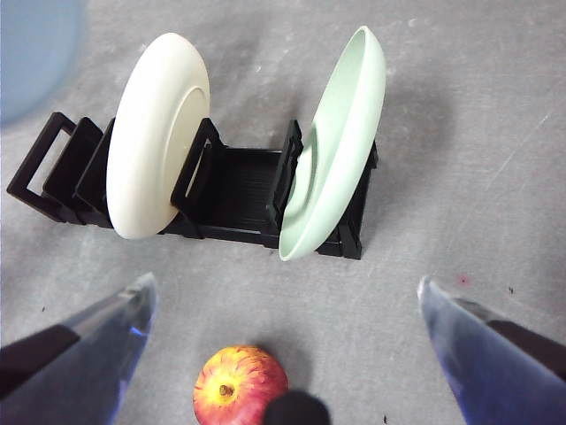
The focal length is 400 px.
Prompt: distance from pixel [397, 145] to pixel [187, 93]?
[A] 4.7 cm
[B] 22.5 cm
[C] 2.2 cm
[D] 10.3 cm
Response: [B]

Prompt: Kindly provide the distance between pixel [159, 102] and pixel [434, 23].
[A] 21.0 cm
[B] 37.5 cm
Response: [B]

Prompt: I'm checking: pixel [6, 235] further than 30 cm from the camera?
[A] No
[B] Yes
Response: [B]

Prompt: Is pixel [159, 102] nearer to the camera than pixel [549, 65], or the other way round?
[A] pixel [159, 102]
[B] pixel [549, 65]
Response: [A]

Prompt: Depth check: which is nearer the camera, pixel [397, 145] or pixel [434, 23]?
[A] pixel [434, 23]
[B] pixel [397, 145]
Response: [B]

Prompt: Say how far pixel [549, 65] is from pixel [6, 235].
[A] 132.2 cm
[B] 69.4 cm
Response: [B]

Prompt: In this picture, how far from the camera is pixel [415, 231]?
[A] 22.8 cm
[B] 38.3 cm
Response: [B]

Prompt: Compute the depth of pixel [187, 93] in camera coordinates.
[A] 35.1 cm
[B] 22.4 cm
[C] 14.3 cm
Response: [A]

